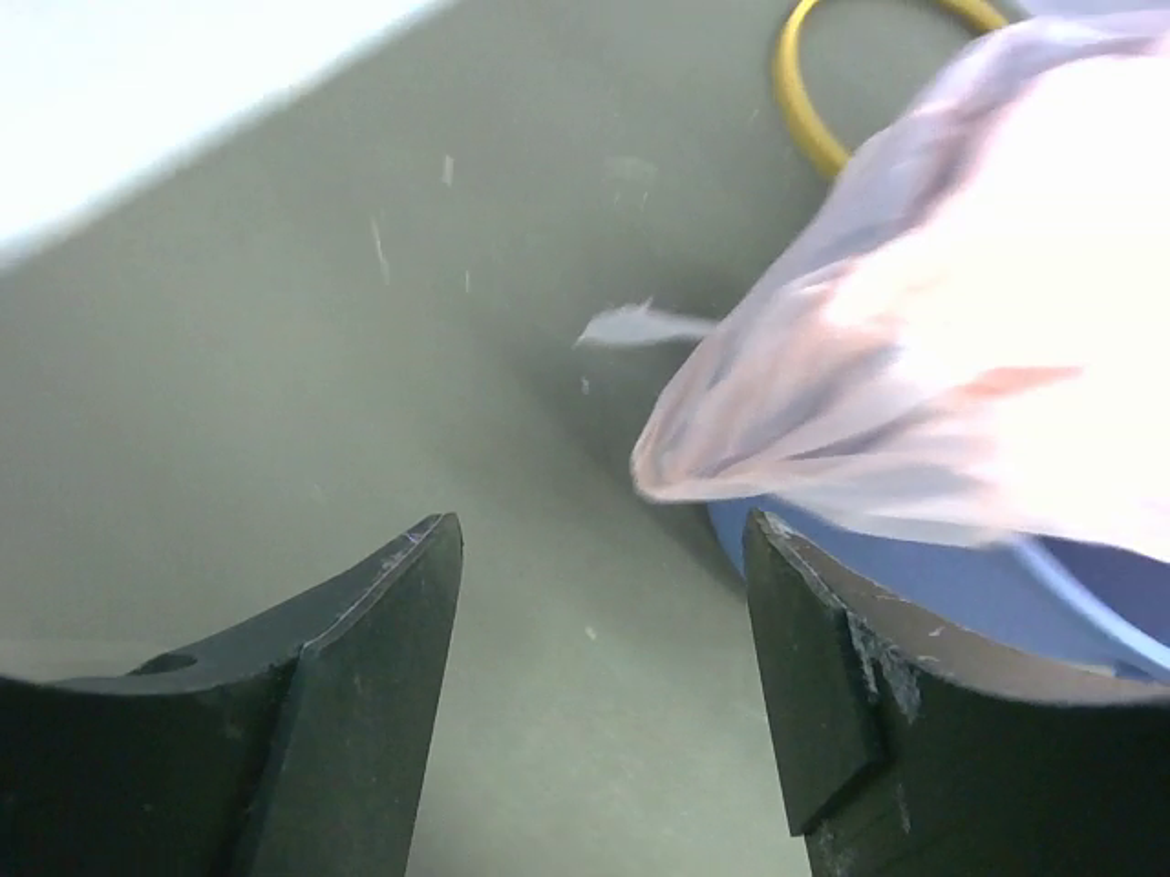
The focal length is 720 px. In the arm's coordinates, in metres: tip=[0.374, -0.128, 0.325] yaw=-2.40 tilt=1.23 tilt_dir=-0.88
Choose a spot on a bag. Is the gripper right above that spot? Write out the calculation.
Bag: pixel (944, 369)
Going straight down, the gripper lands at: (532, 642)
Error right in the picture: about 0.100 m
Error up in the picture: about 0.055 m
Picture right, in the arm's axes = (cos(yaw), sin(yaw)) = (cos(-2.40), sin(-2.40)) = (-0.737, -0.675)
Picture up, in the arm's axes = (-sin(yaw), cos(yaw)) = (0.675, -0.737)
Move = error right * picture right + error up * picture up = 0.100 * (-0.737, -0.675) + 0.055 * (0.675, -0.737) = (-0.037, -0.108) m
Goal = tip + move = (0.374, -0.128) + (-0.037, -0.108) = (0.337, -0.236) m
Distance to move = sqrt((-0.037)^2 + (-0.108)^2) = 0.114 m
Lined up (within 0.02 m)? 0.114 >= 0.02, so no
